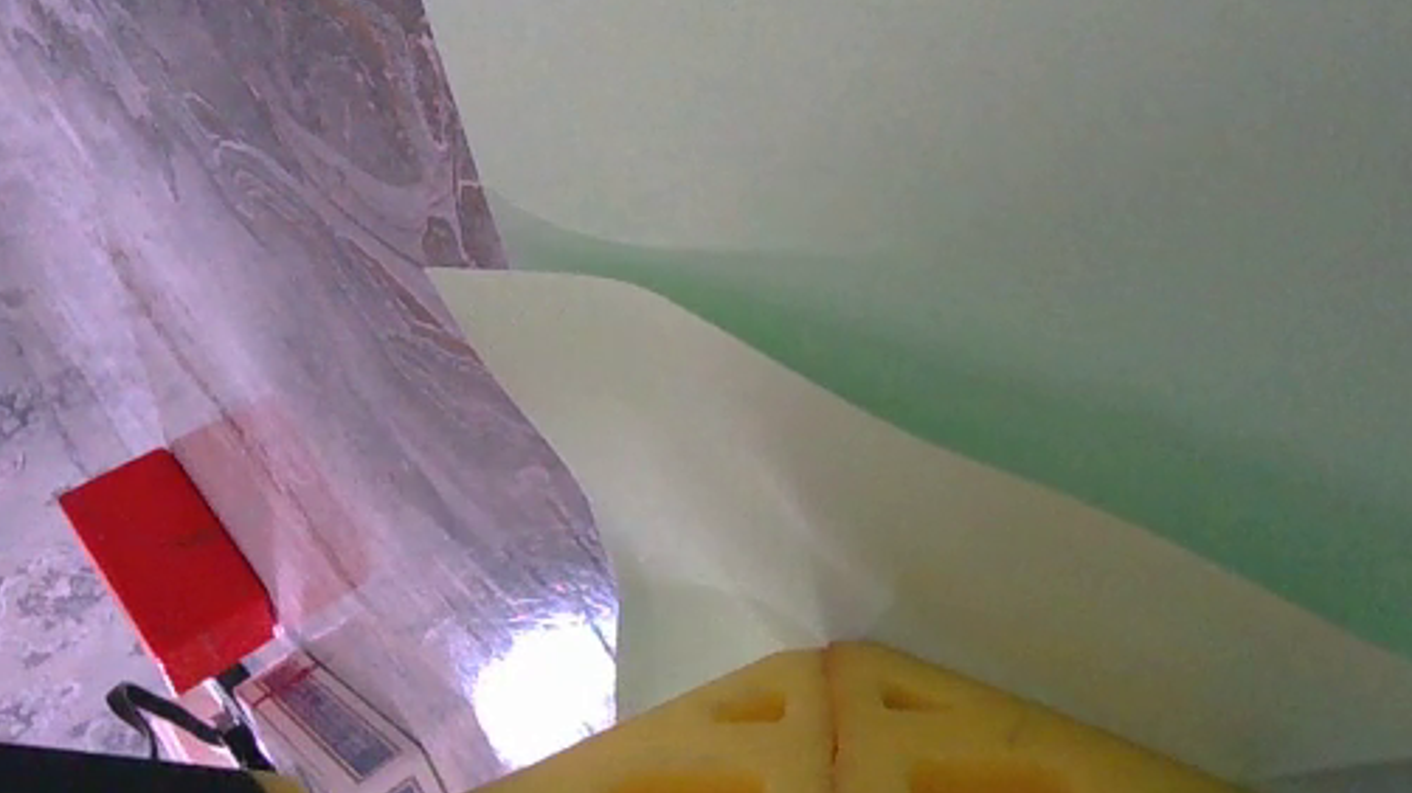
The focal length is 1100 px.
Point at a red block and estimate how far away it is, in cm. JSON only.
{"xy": [167, 561], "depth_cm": 30.2}
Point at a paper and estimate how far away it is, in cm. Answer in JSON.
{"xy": [774, 518], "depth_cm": 9.2}
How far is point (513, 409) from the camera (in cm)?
12.3
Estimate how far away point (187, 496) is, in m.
0.313
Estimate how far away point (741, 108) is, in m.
0.073
